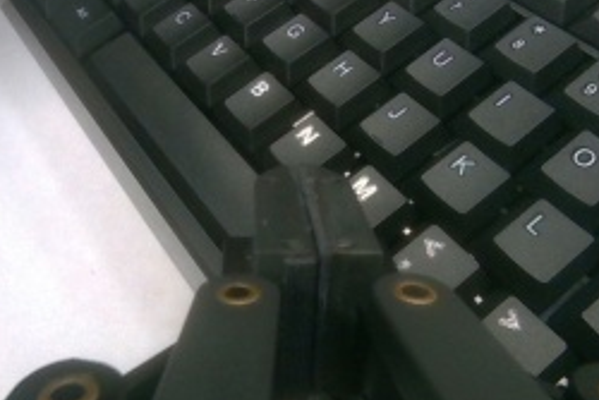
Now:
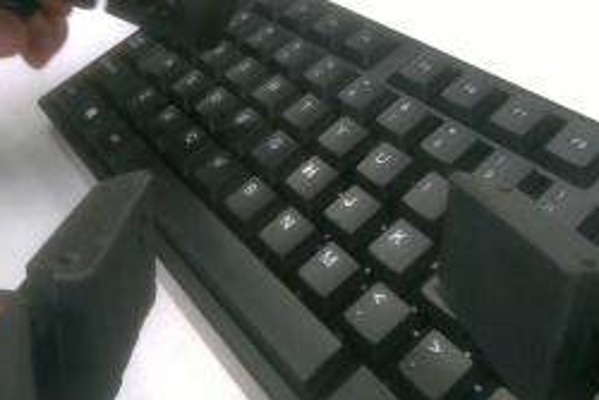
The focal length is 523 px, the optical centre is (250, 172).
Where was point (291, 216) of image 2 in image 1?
[313, 127]
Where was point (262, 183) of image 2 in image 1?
[276, 81]
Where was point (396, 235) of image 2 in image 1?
[460, 163]
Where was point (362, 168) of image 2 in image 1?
[414, 71]
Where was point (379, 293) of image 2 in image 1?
[434, 240]
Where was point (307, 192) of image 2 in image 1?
[337, 98]
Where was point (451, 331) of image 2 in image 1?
[531, 298]
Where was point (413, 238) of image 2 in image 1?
[482, 168]
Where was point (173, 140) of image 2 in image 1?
[158, 19]
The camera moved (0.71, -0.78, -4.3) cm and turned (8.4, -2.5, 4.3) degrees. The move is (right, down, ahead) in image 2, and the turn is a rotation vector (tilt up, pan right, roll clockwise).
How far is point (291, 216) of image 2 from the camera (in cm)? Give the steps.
Same point in image 1: (313, 127)
Lens distortion: small
Without the rotation = (313, 127) rotated by (-8.4, 2.5, -4.3) degrees = (335, 198)
Parallax in x = 335 - 291 = 44 px
Pixels from centre = 335 - 250 = 85 px
Depth = (focal length · move right - pixels from centre · move ahead) / parallax = (523 · 0.71 - 85 · (-4.3)) / 44 = (371.33 - (-365.5)) / 44 = 736.83 / 44 = 16.7 cm
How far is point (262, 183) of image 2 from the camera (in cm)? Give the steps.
Same point in image 1: (276, 81)
Lens distortion: small
Without the rotation = (276, 81) rotated by (-8.4, 2.5, -4.3) degrees = (294, 156)
Parallax in x = 294 - 262 = 32 px
Pixels from centre = 294 - 250 = 44 px
Depth = (focal length · move right - pixels from centre · move ahead) / parallax = (523 · 0.71 - 44 · (-4.3)) / 32 = (371.33 - (-189.2)) / 32 = 560.53 / 32 = 17.5 cm
